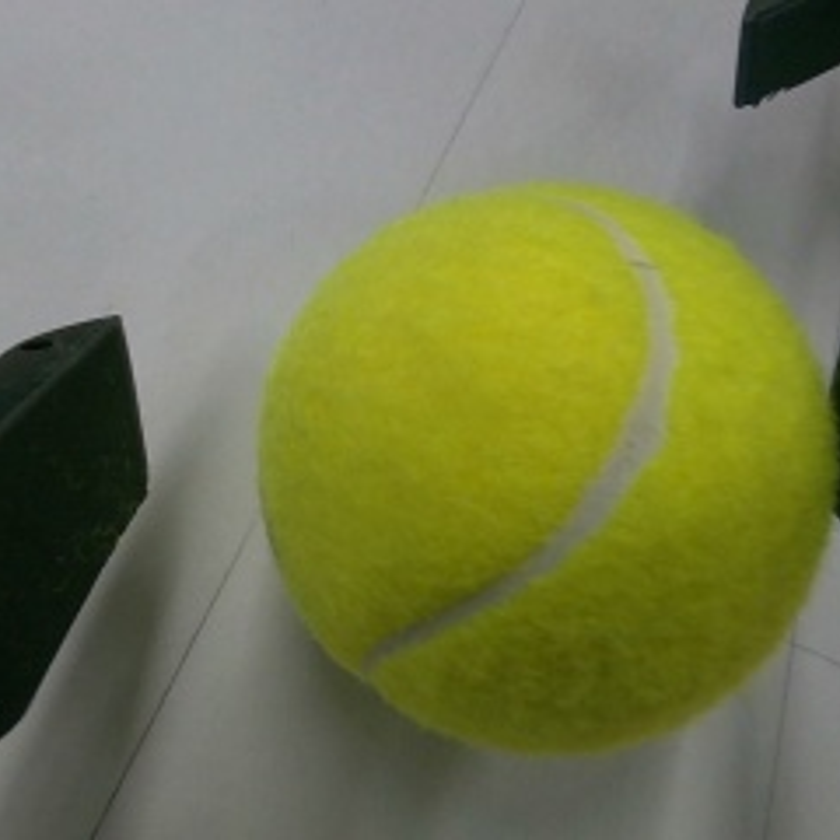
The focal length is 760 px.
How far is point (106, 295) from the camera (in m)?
0.123
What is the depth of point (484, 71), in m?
0.167
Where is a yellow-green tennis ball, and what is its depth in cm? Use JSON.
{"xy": [551, 446], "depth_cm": 6.3}
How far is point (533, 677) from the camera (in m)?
0.068
